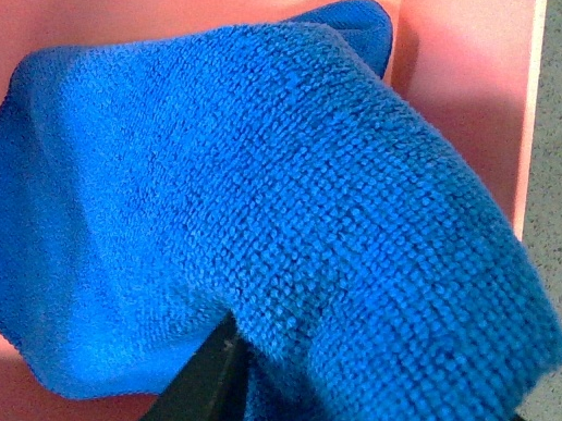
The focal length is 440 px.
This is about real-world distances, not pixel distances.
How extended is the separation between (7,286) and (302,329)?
0.144m

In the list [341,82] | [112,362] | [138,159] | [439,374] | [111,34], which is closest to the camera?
[439,374]

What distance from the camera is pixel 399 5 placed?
0.696 feet

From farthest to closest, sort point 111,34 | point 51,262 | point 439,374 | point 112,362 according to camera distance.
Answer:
1. point 111,34
2. point 51,262
3. point 112,362
4. point 439,374

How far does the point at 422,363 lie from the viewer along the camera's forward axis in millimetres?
64

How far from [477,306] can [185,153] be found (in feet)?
0.210

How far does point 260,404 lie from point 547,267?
10.17 inches

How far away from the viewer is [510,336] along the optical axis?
62mm

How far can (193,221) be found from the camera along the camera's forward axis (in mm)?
89

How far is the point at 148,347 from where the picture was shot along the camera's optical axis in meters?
0.114

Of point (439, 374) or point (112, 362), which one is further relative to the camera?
point (112, 362)

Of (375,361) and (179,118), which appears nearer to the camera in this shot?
(375,361)

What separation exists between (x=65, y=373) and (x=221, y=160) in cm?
11.3

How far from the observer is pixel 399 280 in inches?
2.66

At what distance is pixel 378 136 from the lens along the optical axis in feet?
0.254

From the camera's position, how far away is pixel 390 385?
65mm

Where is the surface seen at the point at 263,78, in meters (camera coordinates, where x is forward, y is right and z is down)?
(0.086, -0.004, -0.026)

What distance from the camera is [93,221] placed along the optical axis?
0.131 m

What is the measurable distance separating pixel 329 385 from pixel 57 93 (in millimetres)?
130

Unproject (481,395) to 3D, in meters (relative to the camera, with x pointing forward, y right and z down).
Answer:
(0.060, 0.028, 0.026)

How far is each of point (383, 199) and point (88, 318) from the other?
0.114 m

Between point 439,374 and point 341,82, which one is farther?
point 341,82

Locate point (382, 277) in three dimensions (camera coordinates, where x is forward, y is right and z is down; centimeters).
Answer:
(6.9, 1.6, 1.1)
